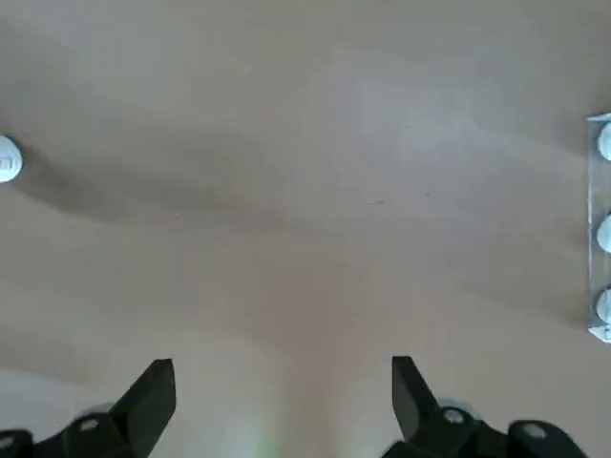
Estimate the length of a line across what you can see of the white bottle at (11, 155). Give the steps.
Actual span ≈ 5.2 cm
Opposite edges: (11, 141), (11, 179)
Span in the image = 179 - 141 = 38 px
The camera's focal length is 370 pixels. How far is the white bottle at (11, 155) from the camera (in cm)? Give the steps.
Depth = focal length * actual span / span in the image = 370 * 5.2 / 38 = 50.6 cm
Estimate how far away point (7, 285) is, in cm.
56.2
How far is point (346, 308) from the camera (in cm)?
58.7
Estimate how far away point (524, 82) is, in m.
0.498
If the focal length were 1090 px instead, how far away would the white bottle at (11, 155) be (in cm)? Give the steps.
Depth = focal length * actual span / span in the image = 1090 * 5.2 / 38 = 149.2 cm
